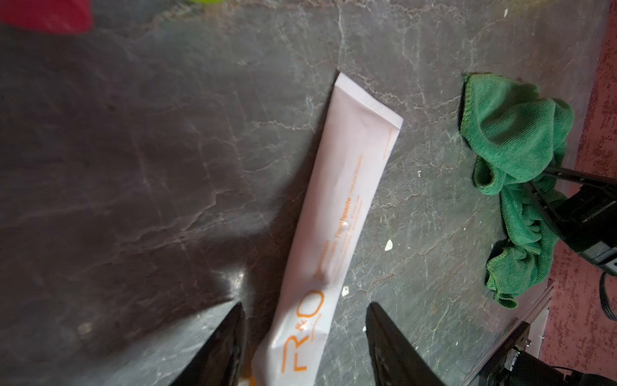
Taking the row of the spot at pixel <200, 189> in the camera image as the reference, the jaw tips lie below it.
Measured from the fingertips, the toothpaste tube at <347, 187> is 6 cm away.
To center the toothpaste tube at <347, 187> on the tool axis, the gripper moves 2 cm to the right and 4 cm up.
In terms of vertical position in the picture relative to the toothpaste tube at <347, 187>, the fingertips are further down.
